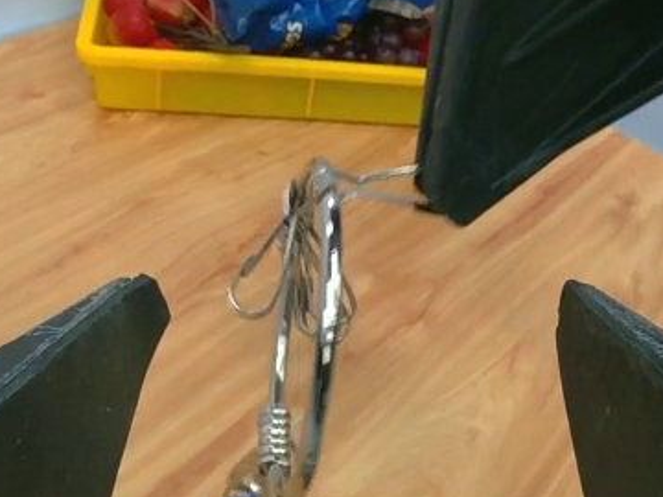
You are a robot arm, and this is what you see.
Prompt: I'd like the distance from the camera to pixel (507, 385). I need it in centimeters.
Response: 50.8

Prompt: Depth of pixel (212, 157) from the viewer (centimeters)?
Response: 63.2

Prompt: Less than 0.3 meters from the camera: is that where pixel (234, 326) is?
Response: no

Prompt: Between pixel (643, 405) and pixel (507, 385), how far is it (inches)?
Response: 16.3

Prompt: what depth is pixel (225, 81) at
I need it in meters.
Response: 0.642

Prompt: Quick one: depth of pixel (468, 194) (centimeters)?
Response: 16.3

